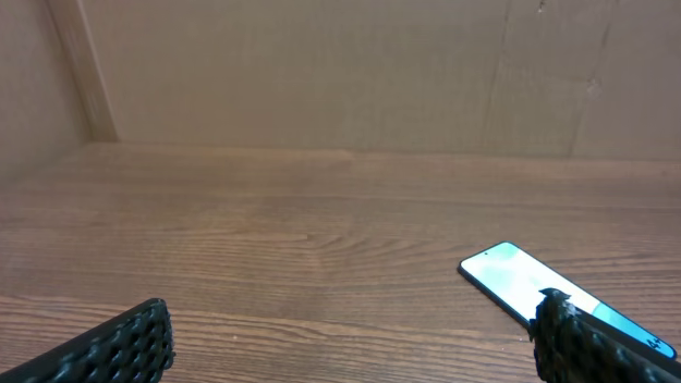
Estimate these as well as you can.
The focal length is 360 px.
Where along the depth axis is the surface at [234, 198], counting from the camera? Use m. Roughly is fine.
0.48 m
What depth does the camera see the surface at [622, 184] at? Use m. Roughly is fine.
0.50 m
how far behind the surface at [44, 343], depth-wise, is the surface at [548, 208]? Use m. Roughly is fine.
0.16 m
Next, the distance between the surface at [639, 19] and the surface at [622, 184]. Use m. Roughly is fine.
0.23 m
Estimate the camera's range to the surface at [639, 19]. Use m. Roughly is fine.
0.49 m
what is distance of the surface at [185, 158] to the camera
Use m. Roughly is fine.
0.60 m
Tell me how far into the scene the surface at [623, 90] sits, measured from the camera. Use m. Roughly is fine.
0.53 m
